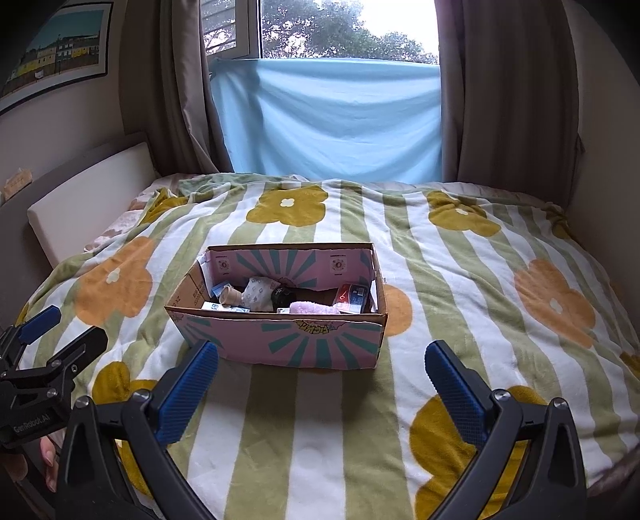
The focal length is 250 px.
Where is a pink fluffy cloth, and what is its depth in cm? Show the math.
Position in the image: (299, 307)
Edge pixels: (289, 307), (336, 308)
Apparent span = sqrt((336 - 289)**2 + (308 - 307)**2) = 47 px
True span ~ 6.9 cm
Depth = focal length * true span / apparent span = 250 * 6.9 / 47 = 36.7 cm
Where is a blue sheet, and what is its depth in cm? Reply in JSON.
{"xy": [323, 118], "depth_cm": 96.6}
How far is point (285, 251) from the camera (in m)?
0.424
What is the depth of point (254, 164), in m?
1.130
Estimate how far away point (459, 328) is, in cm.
34.6
